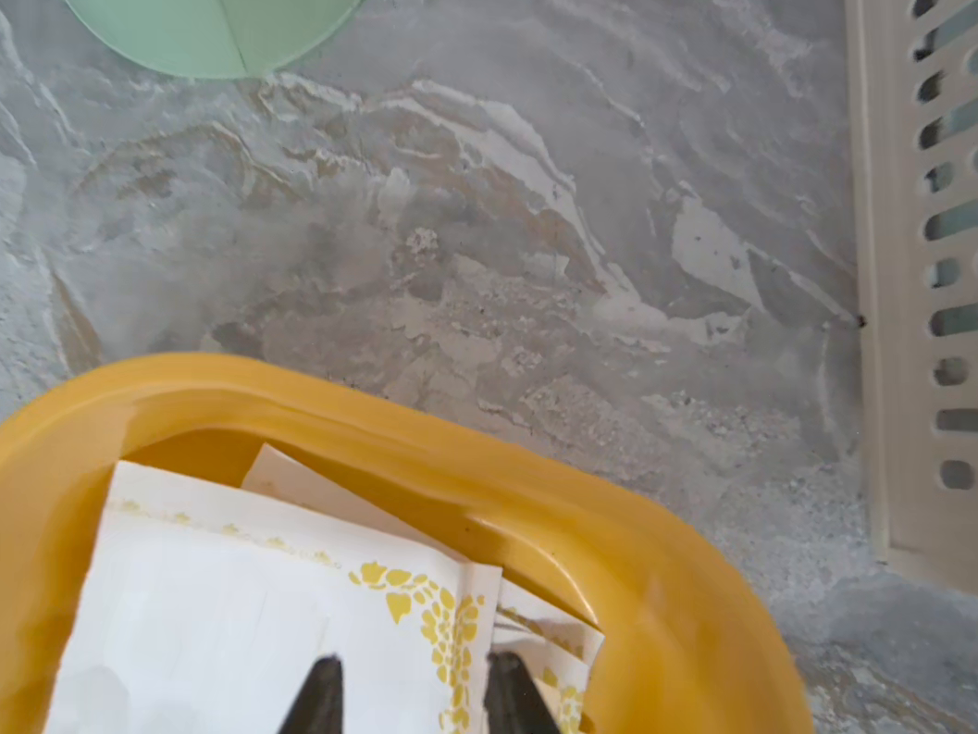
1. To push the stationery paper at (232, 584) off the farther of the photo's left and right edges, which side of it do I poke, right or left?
left
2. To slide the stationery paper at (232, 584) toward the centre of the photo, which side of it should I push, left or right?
left
